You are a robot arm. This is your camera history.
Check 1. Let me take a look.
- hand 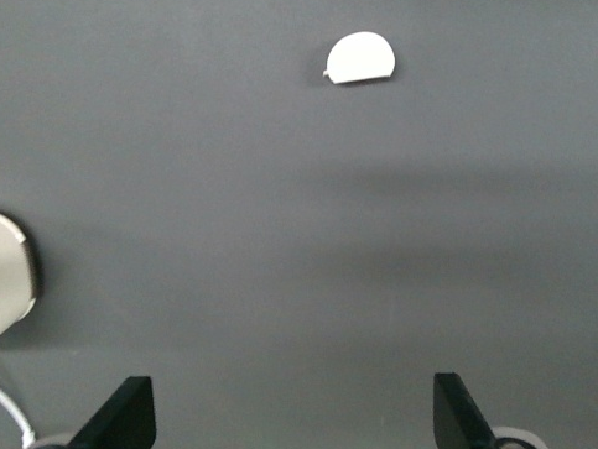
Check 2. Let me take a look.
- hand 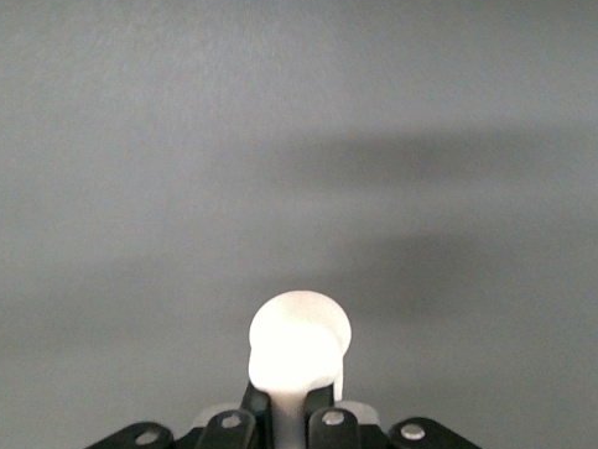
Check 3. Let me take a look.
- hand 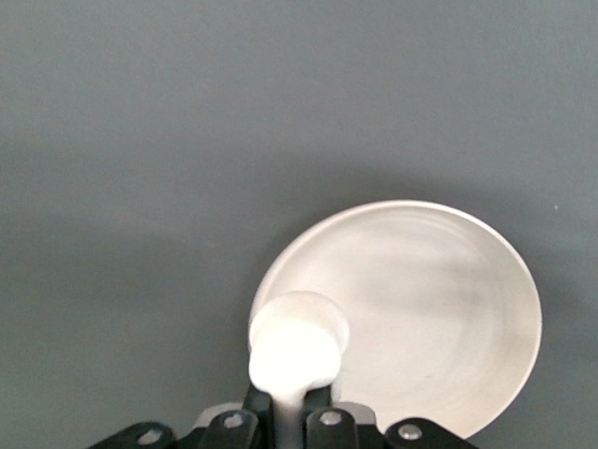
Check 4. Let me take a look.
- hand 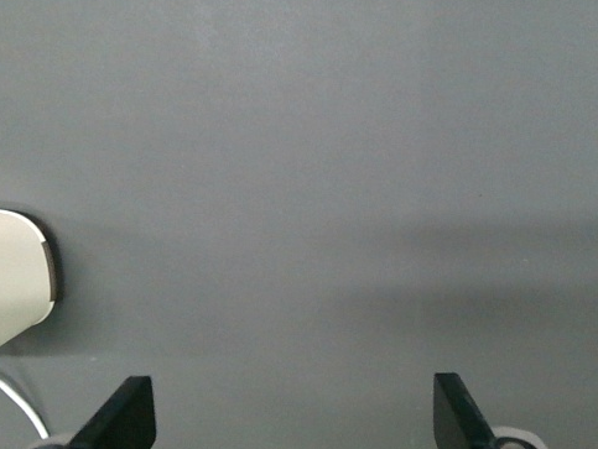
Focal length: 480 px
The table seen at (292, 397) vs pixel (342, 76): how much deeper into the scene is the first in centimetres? 9.5 cm
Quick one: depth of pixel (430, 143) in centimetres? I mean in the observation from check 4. 47.1 cm
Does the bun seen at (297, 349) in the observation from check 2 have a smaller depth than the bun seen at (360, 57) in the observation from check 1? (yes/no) Yes
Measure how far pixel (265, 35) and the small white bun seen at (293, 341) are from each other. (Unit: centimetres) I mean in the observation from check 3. 21.4 cm
